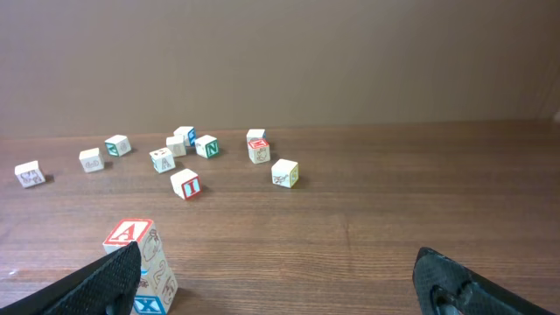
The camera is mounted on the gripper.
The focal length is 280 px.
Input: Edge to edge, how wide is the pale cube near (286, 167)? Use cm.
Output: 3.8 cm.
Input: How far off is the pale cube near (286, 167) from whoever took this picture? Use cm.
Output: 42.1 cm.
